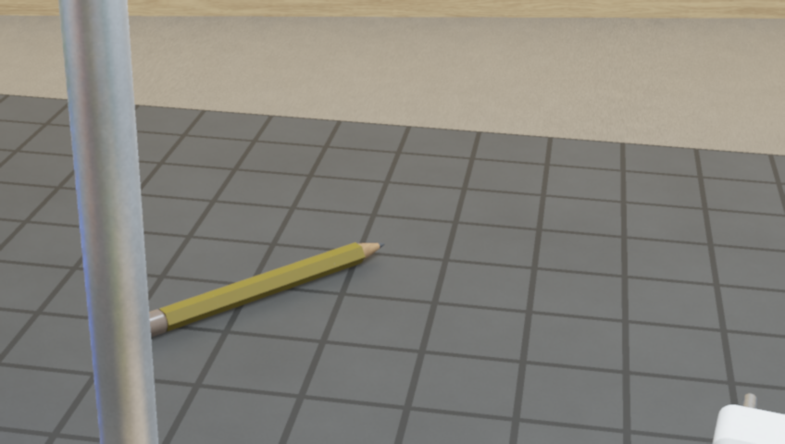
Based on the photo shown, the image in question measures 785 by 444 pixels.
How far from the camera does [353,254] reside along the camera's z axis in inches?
19.52

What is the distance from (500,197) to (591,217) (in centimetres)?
4.2

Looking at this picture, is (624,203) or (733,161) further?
(733,161)

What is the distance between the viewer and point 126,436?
0.943 feet

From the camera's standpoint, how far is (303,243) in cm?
51.8

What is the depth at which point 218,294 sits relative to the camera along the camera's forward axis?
0.462m

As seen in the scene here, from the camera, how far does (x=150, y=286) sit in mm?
483

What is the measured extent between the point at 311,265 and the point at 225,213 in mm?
73

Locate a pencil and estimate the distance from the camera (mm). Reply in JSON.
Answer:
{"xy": [258, 287], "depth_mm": 471}

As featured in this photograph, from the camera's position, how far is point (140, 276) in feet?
0.898

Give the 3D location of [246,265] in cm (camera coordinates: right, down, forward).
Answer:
(-5.7, 1.7, 50.0)

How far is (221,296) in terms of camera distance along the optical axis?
1.515ft

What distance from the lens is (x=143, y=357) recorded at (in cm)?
28.2

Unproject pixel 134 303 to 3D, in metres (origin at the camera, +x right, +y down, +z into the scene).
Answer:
(-0.056, 0.018, 0.275)

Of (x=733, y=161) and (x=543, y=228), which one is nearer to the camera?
(x=543, y=228)

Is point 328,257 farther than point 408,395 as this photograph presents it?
Yes

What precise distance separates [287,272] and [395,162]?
0.435ft
